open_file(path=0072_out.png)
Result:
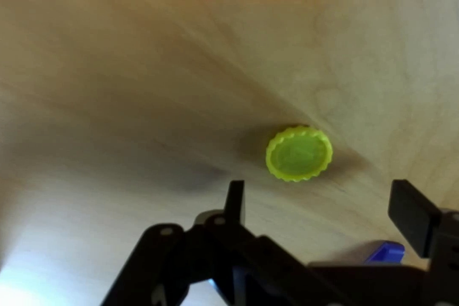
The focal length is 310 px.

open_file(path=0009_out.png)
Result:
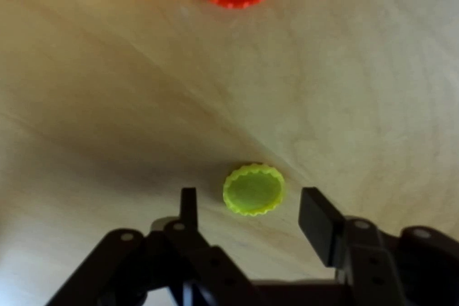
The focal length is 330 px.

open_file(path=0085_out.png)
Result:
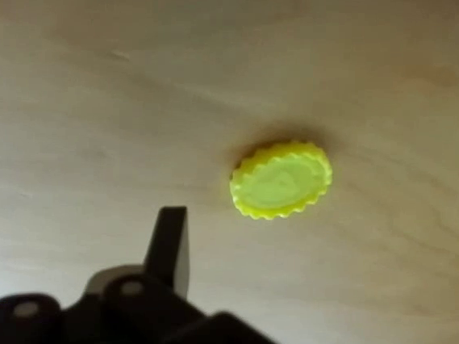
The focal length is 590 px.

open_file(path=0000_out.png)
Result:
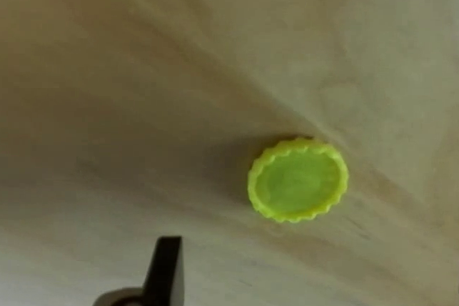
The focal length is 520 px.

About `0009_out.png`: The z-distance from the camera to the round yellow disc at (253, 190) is 17 centimetres.
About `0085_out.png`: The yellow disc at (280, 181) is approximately 3 centimetres in width.
